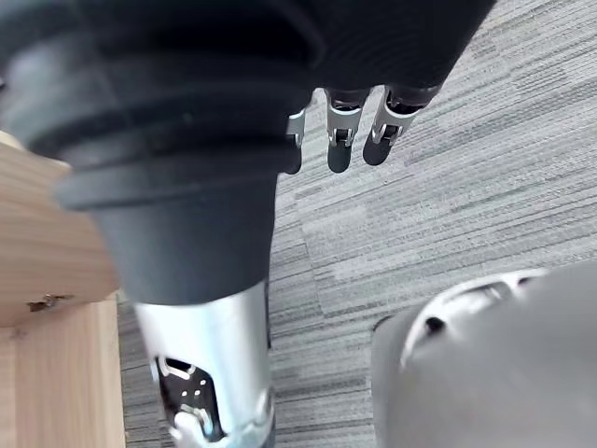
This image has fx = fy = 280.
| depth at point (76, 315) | 70 centimeters |
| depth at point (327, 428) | 51 centimeters |
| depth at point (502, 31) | 51 centimeters |
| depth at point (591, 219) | 43 centimeters |
